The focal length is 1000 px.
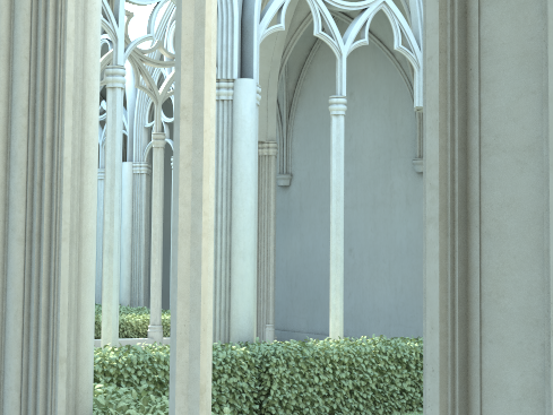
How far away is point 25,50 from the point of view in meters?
5.62

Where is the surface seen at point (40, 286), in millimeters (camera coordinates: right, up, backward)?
(-1322, -444, -5522)

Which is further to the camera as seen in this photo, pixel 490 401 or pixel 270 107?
pixel 270 107

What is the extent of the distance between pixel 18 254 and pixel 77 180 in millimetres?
547

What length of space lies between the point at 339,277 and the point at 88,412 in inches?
299

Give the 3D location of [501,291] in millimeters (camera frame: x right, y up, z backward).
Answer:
(596, -223, -2754)

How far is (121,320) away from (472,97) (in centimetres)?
1459

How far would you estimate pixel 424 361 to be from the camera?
2960 millimetres

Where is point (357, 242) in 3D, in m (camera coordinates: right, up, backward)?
(1.77, -0.77, -22.37)

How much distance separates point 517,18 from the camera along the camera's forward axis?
2751 mm

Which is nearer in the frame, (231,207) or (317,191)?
(231,207)

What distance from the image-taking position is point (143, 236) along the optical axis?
2163 cm

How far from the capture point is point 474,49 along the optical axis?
2.86 metres

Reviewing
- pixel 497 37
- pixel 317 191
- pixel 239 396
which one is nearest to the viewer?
pixel 497 37

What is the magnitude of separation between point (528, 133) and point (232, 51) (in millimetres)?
9642

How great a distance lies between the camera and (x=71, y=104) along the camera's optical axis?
557 cm

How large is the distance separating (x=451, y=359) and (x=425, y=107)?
730 mm

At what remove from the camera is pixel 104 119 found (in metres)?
23.3

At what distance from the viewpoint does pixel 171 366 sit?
4.39 meters

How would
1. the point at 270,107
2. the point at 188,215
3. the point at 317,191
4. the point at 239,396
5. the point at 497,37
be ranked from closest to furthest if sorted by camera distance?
the point at 497,37 < the point at 188,215 < the point at 239,396 < the point at 270,107 < the point at 317,191

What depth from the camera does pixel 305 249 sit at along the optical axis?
78.0 feet

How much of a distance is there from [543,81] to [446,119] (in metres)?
0.30

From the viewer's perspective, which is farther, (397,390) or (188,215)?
(397,390)
